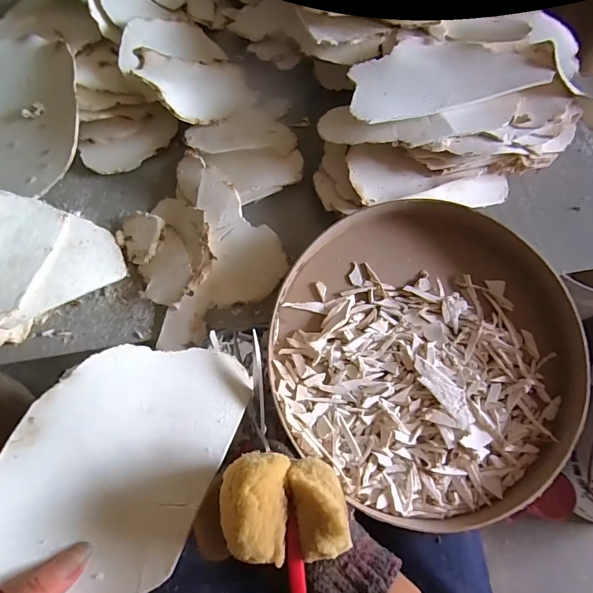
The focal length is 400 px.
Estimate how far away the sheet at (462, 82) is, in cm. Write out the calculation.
Opposite edges: (358, 119), (546, 68)
Real span ≈ 20.7 cm
Span in pixels = √((546 − 358)² + (119 − 68)²) = 195 px
Depth = focal length × real span / span in pixels = 400 × 20.7 / 195 = 42.5 cm
